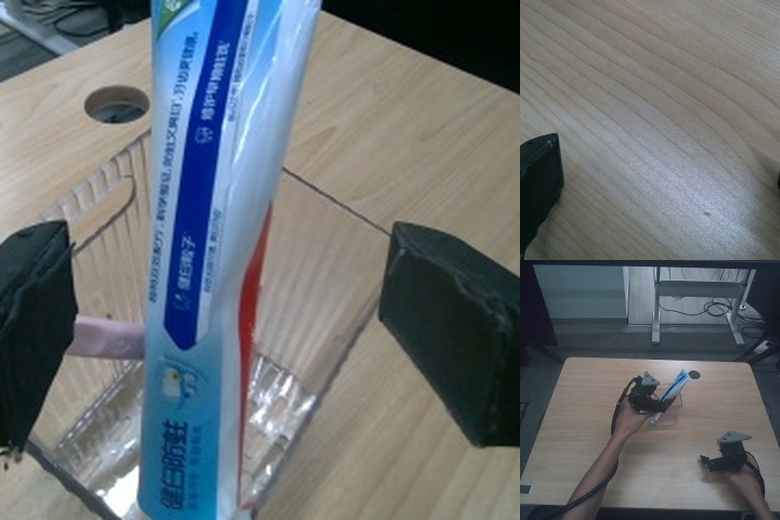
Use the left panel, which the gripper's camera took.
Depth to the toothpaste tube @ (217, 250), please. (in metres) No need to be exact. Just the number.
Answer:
0.14
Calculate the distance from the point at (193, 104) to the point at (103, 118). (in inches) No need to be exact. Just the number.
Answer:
10
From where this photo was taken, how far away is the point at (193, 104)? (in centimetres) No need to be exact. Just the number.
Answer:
13
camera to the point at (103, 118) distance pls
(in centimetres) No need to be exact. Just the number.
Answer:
35
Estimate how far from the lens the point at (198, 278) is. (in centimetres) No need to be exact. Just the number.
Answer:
13
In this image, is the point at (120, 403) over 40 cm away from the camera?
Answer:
no
